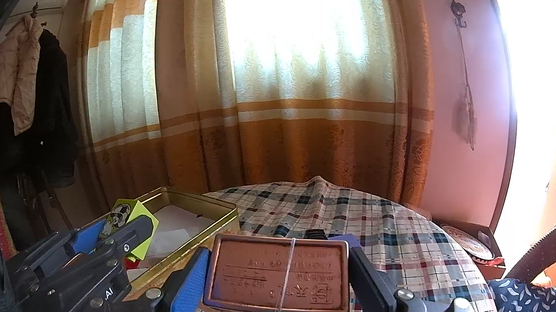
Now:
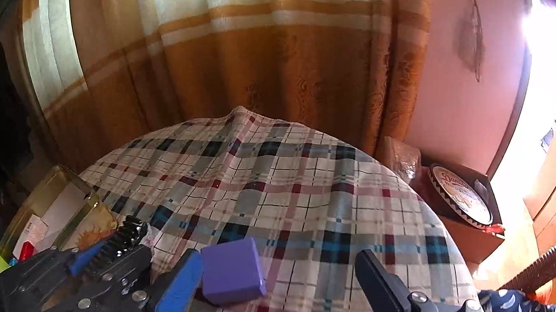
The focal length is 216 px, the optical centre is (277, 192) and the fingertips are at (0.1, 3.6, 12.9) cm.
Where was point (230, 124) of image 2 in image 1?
[312, 186]
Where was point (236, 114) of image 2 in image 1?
[316, 180]
